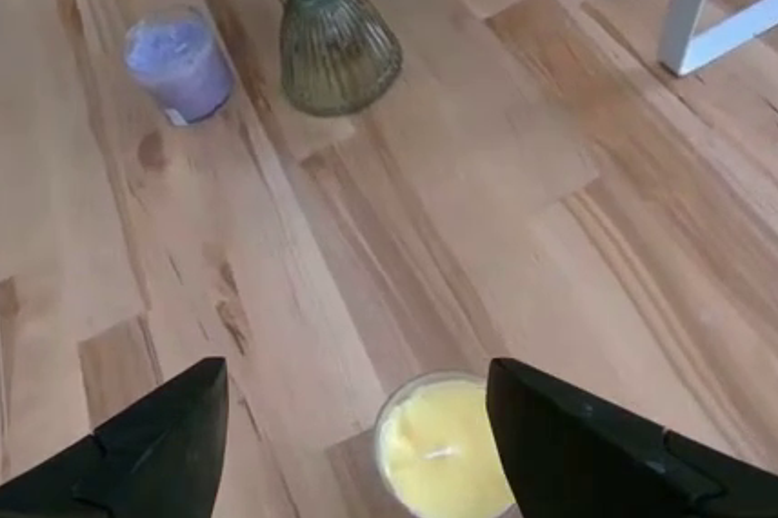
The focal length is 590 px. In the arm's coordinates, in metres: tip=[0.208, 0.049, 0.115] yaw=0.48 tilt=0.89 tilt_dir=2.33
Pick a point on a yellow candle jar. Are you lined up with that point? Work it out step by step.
Yellow candle jar: pixel (442, 451)
Where the gripper would land if lowered vertically: (444, 471)
Error right in the picture ≈ 0.000 m
Error up in the picture ≈ 0.006 m
Picture right, in the arm's axes = (cos(yaw), sin(yaw)) = (cos(0.48), sin(0.48)) = (0.887, 0.462)
Picture up, in the arm's axes = (-sin(yaw), cos(yaw)) = (-0.462, 0.887)
Move = error right × picture right + error up × picture up = 0.000 × (0.887, 0.462) + 0.006 × (-0.462, 0.887) = (-0.003, 0.005) m
New position = tip + move = (0.208, 0.049) + (-0.003, 0.005) = (0.205, 0.054) m
Length of the move = √((-0.003)² + 0.005²) = 0.006 m
Lined up (within 0.02 m)? 0.006 < 0.02, so yes
